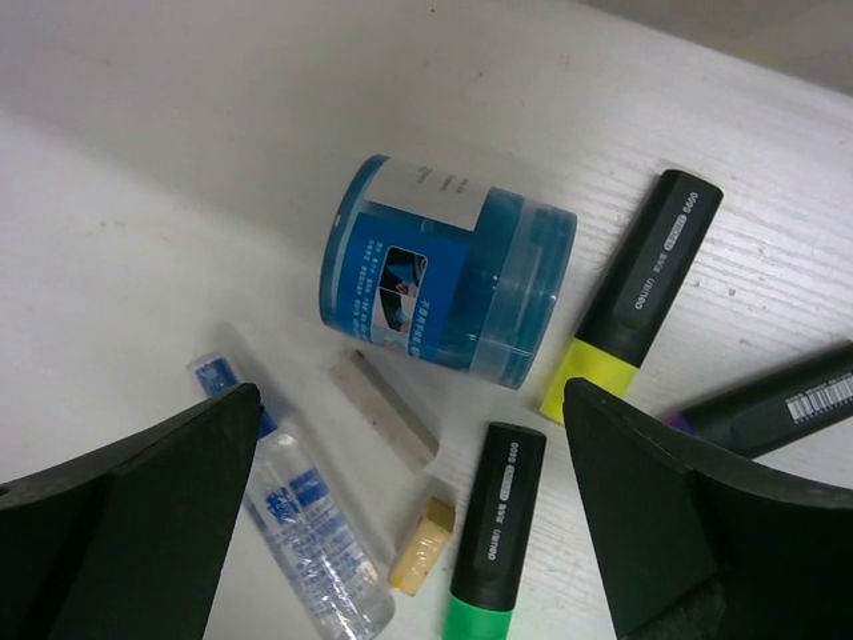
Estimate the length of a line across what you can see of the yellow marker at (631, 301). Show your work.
Actual span ≈ 2.5 cm
Endpoints: (602, 287), (664, 318)
Span in the image = √((664 − 602)² + (318 − 287)²) = 69 px
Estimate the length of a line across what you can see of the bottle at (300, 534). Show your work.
Actual span ≈ 3.1 cm
Endpoints: (271, 551), (340, 511)
Span in the image = √((340 − 271)² + (551 − 511)²) = 80 px
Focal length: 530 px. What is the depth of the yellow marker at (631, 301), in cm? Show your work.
Distance = focal length × actual span / span in the image = 530 × 2.5 / 69 = 19.2 cm
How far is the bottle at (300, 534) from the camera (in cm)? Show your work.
Distance = focal length × actual span / span in the image = 530 × 3.1 / 80 = 20.5 cm
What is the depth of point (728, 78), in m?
0.198
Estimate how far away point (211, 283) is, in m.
0.231
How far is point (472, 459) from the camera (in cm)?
22.1
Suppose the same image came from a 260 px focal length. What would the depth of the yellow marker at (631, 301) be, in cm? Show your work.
Distance = focal length × actual span / span in the image = 260 × 2.5 / 69 = 9.4 cm
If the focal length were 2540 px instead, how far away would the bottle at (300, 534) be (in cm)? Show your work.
Distance = focal length × actual span / span in the image = 2540 × 3.1 / 80 = 98.4 cm
